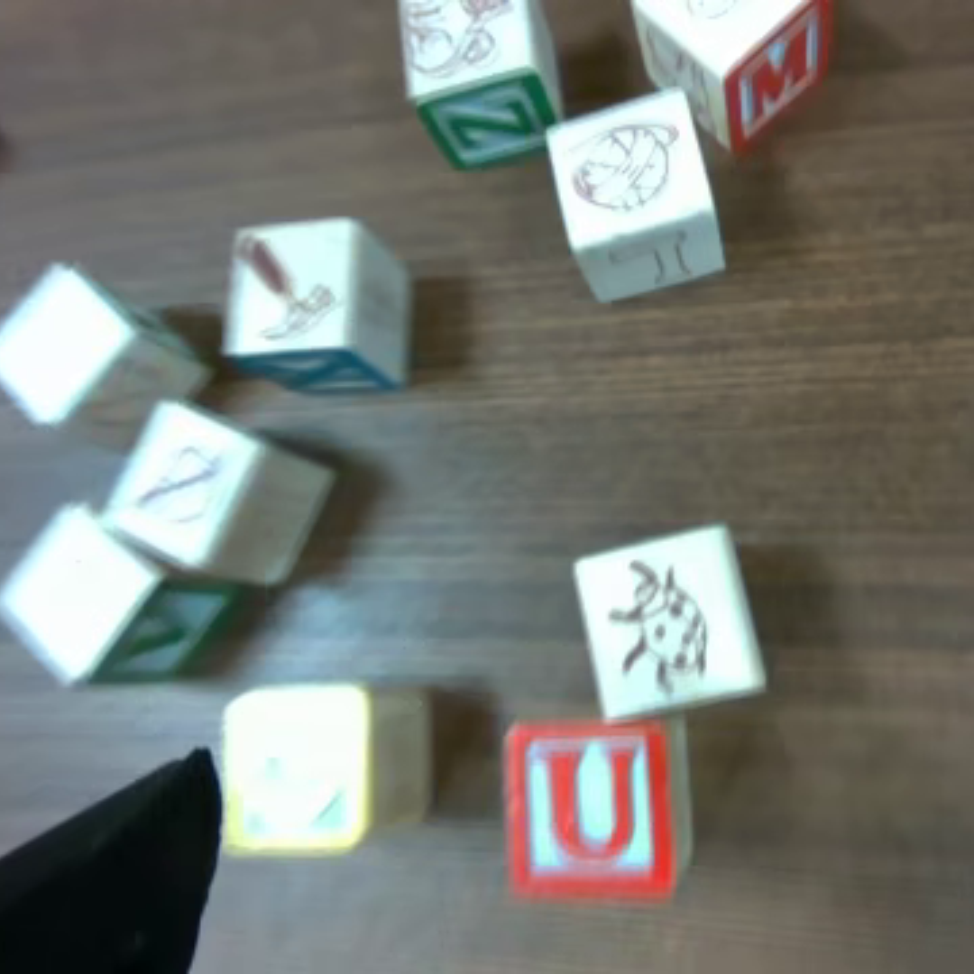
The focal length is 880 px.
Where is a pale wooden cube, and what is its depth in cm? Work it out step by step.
Position in the image: (626, 152)
Opposite edges: (611, 109), (658, 286)
Size in pixels = √((658 - 611)² + (286 - 109)²) = 183 px
Physical size ≈ 3.9 cm
Depth = focal length × physical size / size in pixels = 880 × 3.9 / 183 = 18.8 cm
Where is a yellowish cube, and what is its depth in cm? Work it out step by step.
Position in the image: (326, 753)
Opposite edges: (327, 685), (327, 853)
Size in pixels = 853 - 685 = 168 px
Physical size ≈ 3.1 cm
Depth = focal length × physical size / size in pixels = 880 × 3.1 / 168 = 16.2 cm
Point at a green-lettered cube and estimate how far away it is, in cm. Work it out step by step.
Position in the image: (482, 55)
Opposite edges: (410, 88), (556, 71)
Size in pixels = √((556 - 410)² + (88 - 71)²) = 147 px
Physical size ≈ 3.3 cm
Depth = focal length × physical size / size in pixels = 880 × 3.3 / 147 = 19.8 cm
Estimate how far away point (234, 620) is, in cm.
21.3
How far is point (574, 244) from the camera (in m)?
0.182
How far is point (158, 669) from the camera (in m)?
0.206
